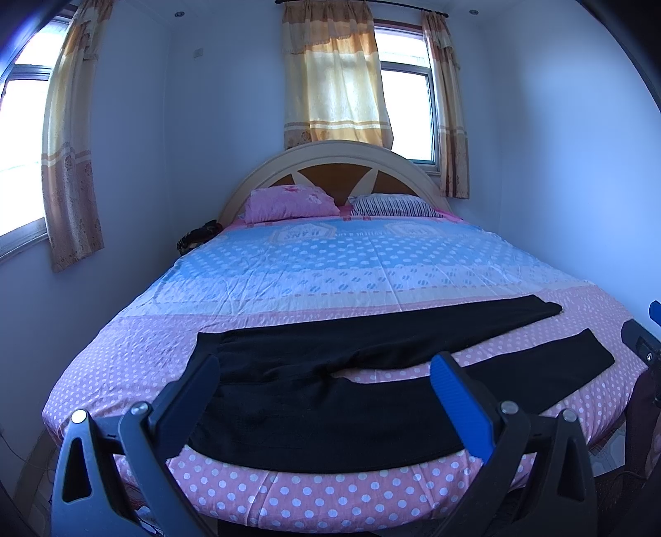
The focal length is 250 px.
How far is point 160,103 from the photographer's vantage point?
4.746 ft

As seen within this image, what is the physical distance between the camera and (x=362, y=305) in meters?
0.567

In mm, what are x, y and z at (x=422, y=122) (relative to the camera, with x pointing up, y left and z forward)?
(1374, -861, 1750)

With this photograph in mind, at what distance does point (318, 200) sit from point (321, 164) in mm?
449

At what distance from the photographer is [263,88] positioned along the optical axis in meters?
1.544

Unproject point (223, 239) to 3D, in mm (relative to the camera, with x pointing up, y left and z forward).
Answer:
(218, 519, 1239)

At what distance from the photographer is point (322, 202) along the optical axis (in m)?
1.522

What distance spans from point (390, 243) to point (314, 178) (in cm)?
108.8

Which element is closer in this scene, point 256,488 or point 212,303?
point 256,488

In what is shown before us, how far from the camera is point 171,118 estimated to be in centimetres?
156.9

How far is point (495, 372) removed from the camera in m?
0.310

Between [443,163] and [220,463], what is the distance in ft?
7.241

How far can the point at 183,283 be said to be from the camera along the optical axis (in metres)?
0.736

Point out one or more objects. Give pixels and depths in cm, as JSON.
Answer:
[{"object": "bedsheet", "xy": [322, 264], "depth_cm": 81.1}, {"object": "headboard", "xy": [331, 155], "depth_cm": 173.9}, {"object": "pants", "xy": [372, 417], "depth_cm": 28.4}, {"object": "curtains", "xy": [335, 79], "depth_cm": 151.4}]

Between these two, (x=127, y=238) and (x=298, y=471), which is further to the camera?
(x=127, y=238)

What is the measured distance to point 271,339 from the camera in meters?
0.451

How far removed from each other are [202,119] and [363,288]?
79.27 inches

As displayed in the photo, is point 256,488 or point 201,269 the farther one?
point 201,269
